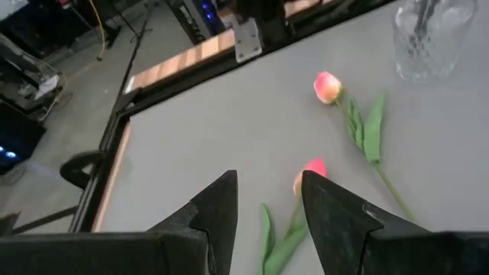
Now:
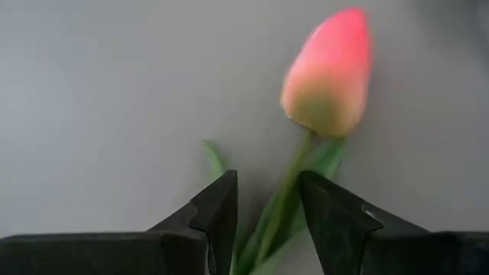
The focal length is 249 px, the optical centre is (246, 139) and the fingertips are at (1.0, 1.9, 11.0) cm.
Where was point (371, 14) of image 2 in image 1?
[325, 159]
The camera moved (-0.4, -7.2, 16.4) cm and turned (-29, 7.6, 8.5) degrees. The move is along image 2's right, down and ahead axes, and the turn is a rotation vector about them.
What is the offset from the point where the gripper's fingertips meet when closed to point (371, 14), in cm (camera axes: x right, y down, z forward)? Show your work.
Match in image 1: (325, 159)
Lens distortion: small
With the camera's turn undone = (325, 159) rotated by (29, -7.6, -8.5) degrees = (288, 17)
Shift in x = 288 − 371 = -83 px
Pixels from centre = 288 − 246 = 42 px
Depth = (focal length × move right − pixels from centre × move ahead) / shift = (249 × (-0.4) − 42 × 16.4) / (-83) = (-99.6 − 688.8) / (-83) = -788.4 / (-83) = 9.5 cm
Right of the camera = (x − centre x) × depth / focal length = (371 − 246) × 9.5 / 249 = 4.8 cm
Down from the camera = (y − centre y) × depth / focal length = (14 − 139) × 9.5 / 249 = -4.8 cm
From the fingertips = (right, down, depth) − fingertips = (4.8, -4.8, 9.5) − (1.0, 1.9, 11.0) = (3.8, -6.7, -1.5) cm
Would closing now pinch that exact spot? no
